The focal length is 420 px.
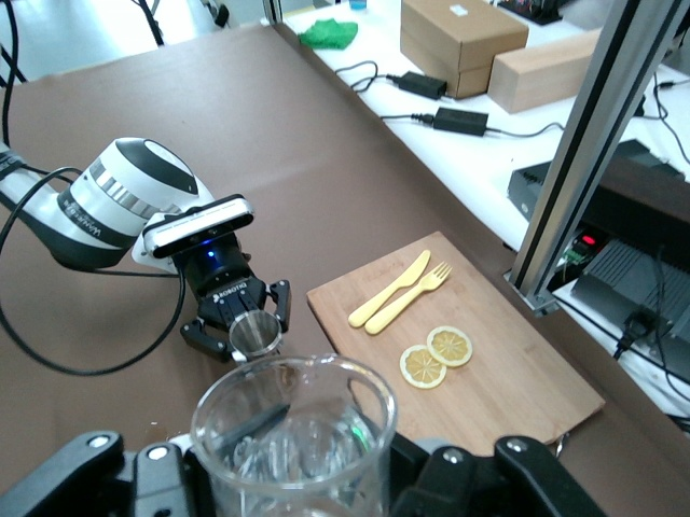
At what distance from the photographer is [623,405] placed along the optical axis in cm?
49.6

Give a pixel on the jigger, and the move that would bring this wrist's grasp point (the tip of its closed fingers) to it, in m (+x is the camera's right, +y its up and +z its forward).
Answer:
[258,335], offset (-0.078, -0.015, 0.248)

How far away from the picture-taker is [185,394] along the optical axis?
0.546 metres

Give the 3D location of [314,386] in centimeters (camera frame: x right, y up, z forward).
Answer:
(-1.2, -4.5, 14.8)

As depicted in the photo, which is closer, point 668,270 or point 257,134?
point 668,270

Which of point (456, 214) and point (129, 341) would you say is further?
point (456, 214)

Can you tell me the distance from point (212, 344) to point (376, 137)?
0.596 meters

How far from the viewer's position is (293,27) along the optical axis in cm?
127.0

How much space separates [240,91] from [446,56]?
504 mm

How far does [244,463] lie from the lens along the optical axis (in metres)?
0.110

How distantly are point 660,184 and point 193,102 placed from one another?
96.7cm

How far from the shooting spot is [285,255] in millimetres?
686

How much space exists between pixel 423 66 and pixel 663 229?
0.699m

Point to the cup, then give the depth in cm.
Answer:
(292, 435), 14.3 cm

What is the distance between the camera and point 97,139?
94.8 cm

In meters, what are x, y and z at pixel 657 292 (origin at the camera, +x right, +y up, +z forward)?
(0.398, -0.041, 0.531)

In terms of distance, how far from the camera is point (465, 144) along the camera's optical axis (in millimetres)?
847

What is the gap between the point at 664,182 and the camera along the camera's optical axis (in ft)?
1.816

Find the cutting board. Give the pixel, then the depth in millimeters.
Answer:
(508, 388), 502 millimeters

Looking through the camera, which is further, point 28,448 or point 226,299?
point 28,448
